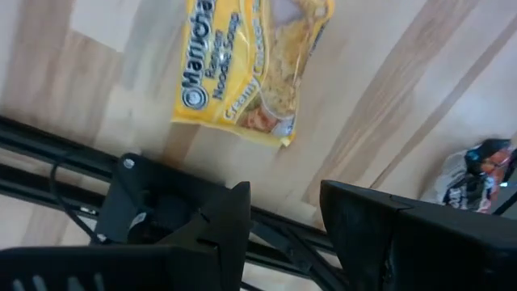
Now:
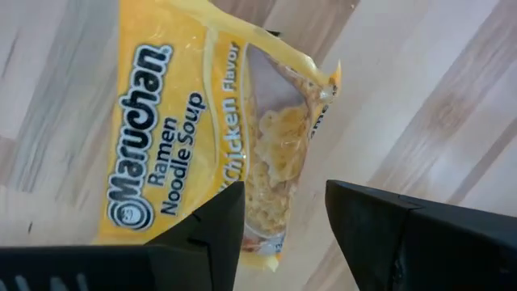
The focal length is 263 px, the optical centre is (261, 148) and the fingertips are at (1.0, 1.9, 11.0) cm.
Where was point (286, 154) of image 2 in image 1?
[293, 54]
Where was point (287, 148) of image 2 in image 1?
[294, 50]
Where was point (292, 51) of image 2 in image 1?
out of view
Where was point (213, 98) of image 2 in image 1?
[245, 16]
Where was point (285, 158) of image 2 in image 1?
[292, 58]
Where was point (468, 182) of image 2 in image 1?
[454, 94]
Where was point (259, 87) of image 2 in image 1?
[275, 9]
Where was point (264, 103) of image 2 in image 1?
[278, 20]
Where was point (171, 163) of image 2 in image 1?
[219, 62]
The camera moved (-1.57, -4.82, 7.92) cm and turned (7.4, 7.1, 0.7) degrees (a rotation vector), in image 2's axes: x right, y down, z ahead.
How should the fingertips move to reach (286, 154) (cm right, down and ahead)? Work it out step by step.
In image 1: (293, 54)
Lens distortion: small
Without the rotation = (293, 54) rotated by (-7.4, -7.1, -0.7) degrees = (259, 91)
Parallax in y = 91 - 154 = -63 px
Pixels from centre = 91 - 148 = -57 px
Depth = (focal length * move down - pixels from centre * move ahead) / parallax = (263 * (-4.82) - (-57) * 7.92) / (-63) = (-1267.66 - (-451.44)) / (-63) = -816.22 / (-63) = 13.0 cm
Right of the camera = (x - centre x) * depth / focal length = (286 - 261) * 13.0 / 263 = 1.2 cm
Down from the camera = (y - centre y) * depth / focal length = (154 - 148) * 13.0 / 263 = 0.3 cm
From the fingertips = (right, down, depth) - fingertips = (1.2, 0.3, 13.0) - (1.0, 1.9, 11.0) = (0.2, -1.6, 2.0) cm
Between the fingers? no
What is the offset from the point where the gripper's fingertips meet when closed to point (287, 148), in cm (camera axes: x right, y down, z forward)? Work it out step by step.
In image 1: (294, 50)
Lens distortion: small
Without the rotation = (294, 50) rotated by (-7.4, -7.1, -0.7) degrees = (260, 88)
Parallax in y = 88 - 148 = -60 px
Pixels from centre = 88 - 148 = -60 px
Depth = (focal length * move down - pixels from centre * move ahead) / parallax = (263 * (-4.82) - (-60) * 7.92) / (-60) = (-1267.66 - (-475.2)) / (-60) = -792.46 / (-60) = 13.2 cm
Right of the camera = (x - centre x) * depth / focal length = (287 - 261) * 13.2 / 263 = 1.3 cm
Down from the camera = (y - centre y) * depth / focal length = (148 - 148) * 13.2 / 263 = 0.0 cm
From the fingertips = (right, down, depth) - fingertips = (1.3, 0.0, 13.2) - (1.0, 1.9, 11.0) = (0.3, -1.9, 2.2) cm
Between the fingers? no
